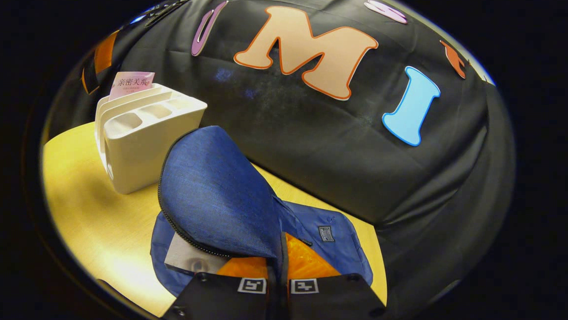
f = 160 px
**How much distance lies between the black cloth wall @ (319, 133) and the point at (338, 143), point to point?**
Straight line: 0.062 m.

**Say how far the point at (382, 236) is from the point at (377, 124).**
0.511 m

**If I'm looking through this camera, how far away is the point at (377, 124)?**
Its depth is about 0.384 m.

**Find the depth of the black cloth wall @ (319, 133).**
About 0.437 m.

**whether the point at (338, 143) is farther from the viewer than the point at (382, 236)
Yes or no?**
No

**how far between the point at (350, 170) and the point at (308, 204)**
It's about 0.171 m.

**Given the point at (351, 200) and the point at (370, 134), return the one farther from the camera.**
That would be the point at (351, 200).

